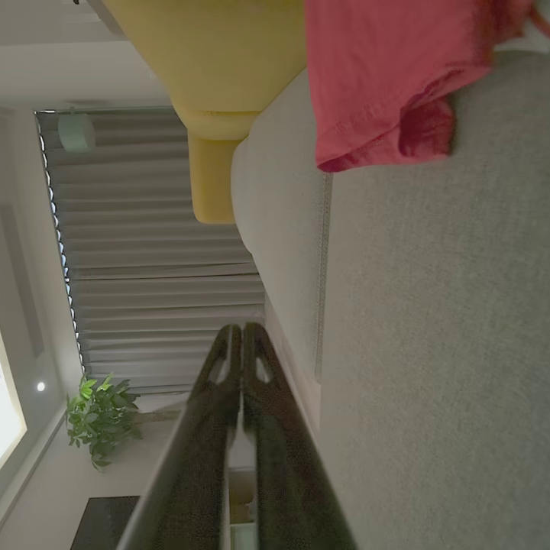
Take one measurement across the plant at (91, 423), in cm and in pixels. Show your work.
True span: about 59.3 cm
Opposite edges: (68, 427), (134, 418)
Span in the image = sqrt((134 - 68)^2 + (427 - 418)^2) = 67 px
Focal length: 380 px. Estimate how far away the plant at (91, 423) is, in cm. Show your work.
Depth = focal length * true span / span in the image = 380 * 59.3 / 67 = 336.3 cm
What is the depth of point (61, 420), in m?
3.990
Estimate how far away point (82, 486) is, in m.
3.127
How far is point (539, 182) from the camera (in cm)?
12.8
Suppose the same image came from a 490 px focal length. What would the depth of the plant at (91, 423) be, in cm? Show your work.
Depth = focal length * true span / span in the image = 490 * 59.3 / 67 = 433.7 cm
